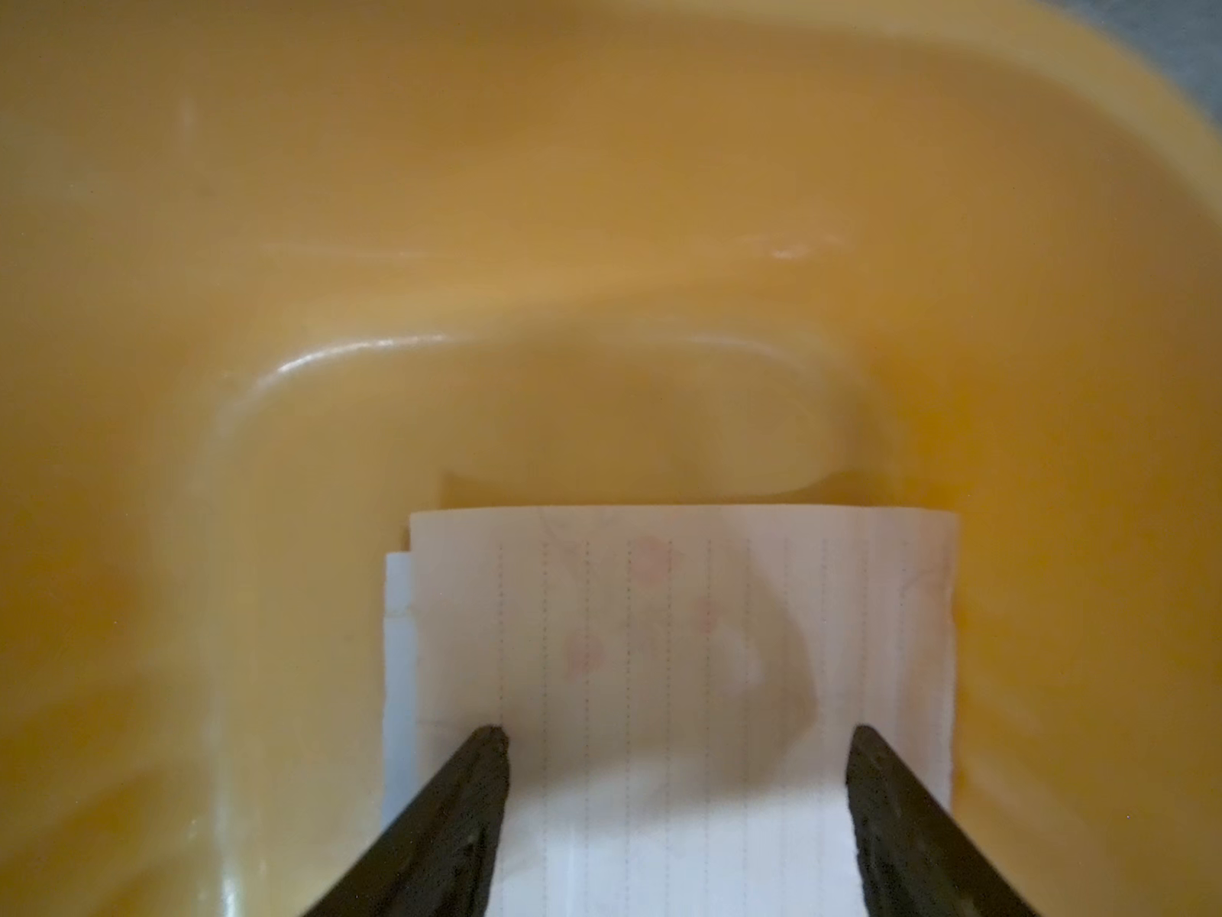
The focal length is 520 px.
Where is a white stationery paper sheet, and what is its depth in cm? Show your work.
Position in the image: (677, 647)
Opposite edges: (415, 711), (952, 711)
Apparent size = 952 - 415 = 537 px
True size ≈ 10.7 cm
Distance from the camera = focal length · true size / apparent size = 520 · 10.7 / 537 = 10.4 cm
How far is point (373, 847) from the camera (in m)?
0.066
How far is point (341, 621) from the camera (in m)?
0.100
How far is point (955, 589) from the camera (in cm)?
10.5
